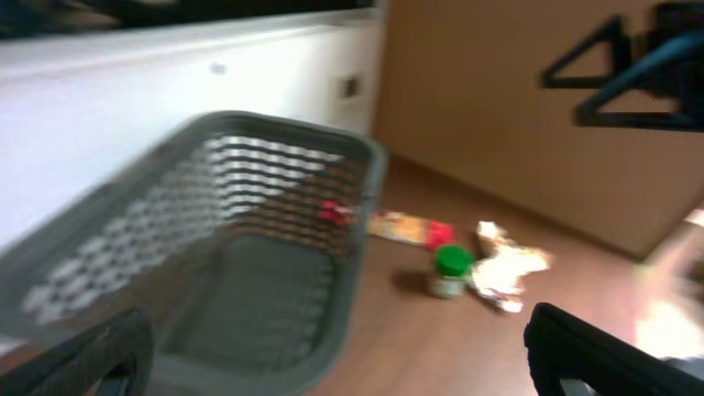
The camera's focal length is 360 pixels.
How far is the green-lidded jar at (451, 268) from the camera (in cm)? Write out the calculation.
True size: about 9.9 cm
Edges: (447, 297), (456, 245)
Apparent size = sqrt((456 - 447)^2 + (297 - 245)^2) = 53 px
Depth = focal length * true size / apparent size = 360 * 9.9 / 53 = 67.2 cm
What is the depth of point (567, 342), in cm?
7.6
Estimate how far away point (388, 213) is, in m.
0.812
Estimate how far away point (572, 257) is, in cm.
83.3
